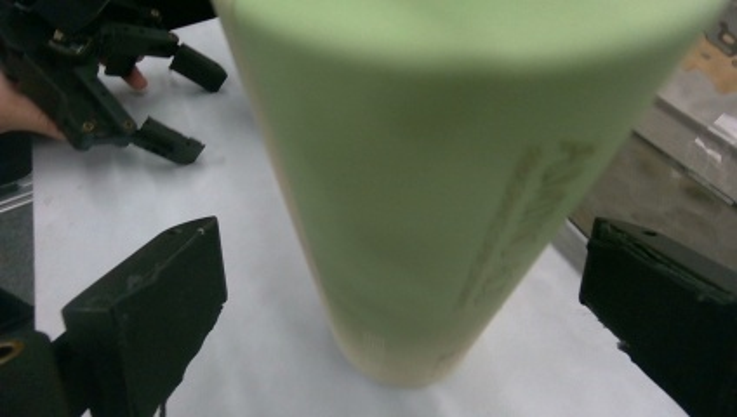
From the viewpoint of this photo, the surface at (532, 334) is 8 inches away.
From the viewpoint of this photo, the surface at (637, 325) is 3 inches away.
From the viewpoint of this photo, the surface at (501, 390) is 7 inches away.
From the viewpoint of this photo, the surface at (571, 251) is 9 inches away.
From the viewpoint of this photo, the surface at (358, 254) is 3 inches away.
